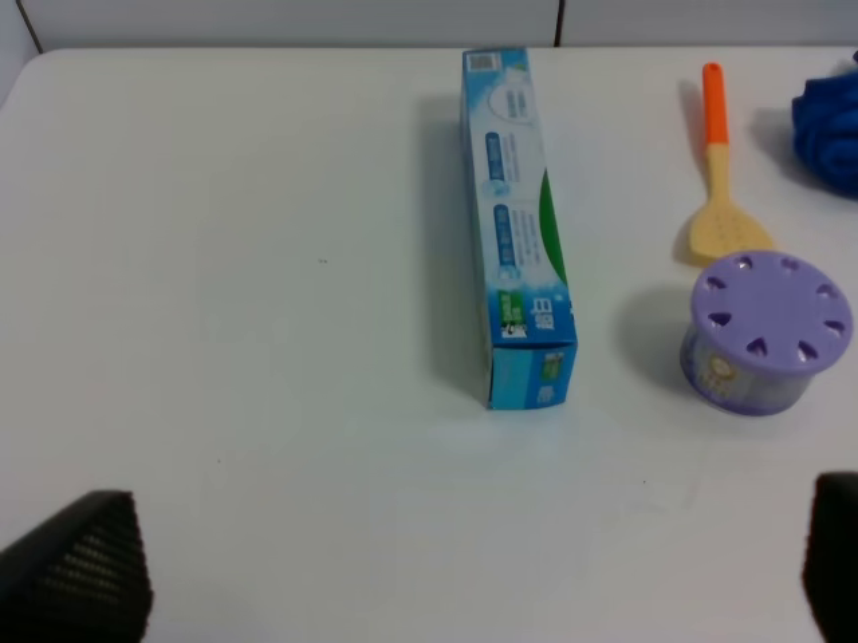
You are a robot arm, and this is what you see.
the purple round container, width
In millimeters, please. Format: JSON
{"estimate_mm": 86}
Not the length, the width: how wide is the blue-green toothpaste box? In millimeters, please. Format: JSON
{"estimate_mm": 44}
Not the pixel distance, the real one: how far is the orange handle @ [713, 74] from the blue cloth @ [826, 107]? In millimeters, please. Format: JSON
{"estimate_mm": 94}
